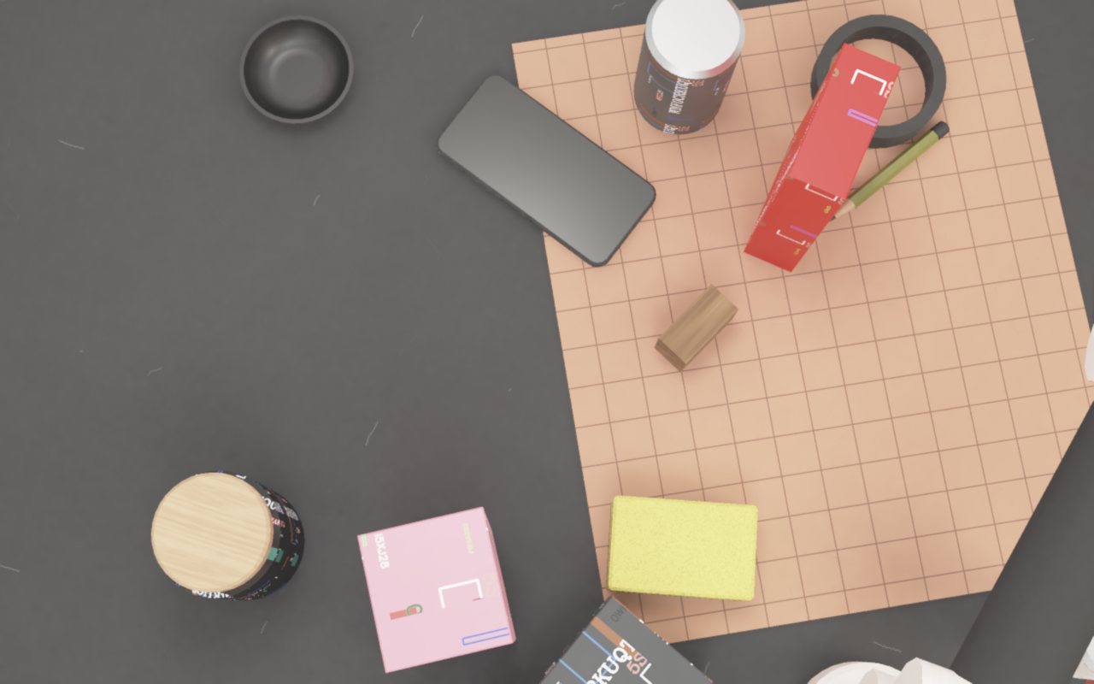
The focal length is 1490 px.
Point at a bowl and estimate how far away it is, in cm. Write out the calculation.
Pixel: (296, 69)
Endpoints: (239, 69), (352, 69)
Apparent size = 352 - 239 = 113 px
Real size: about 8.2 cm
Depth = focal length * real size / apparent size = 1490 * 8.2 / 113 = 108.1 cm
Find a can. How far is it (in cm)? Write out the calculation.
Pixel: (687, 62)
Endpoints: (639, 55), (732, 73)
Apparent size = sqrt((732 - 639)^2 + (73 - 55)^2) = 95 px
Real size: about 6.4 cm
Depth = focal length * real size / apparent size = 1490 * 6.4 / 95 = 100.4 cm
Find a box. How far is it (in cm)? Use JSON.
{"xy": [822, 157], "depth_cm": 89.7}
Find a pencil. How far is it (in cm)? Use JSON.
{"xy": [893, 168], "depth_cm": 108.4}
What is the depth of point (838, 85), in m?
0.906
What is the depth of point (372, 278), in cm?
107.7
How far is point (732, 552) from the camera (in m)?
1.002
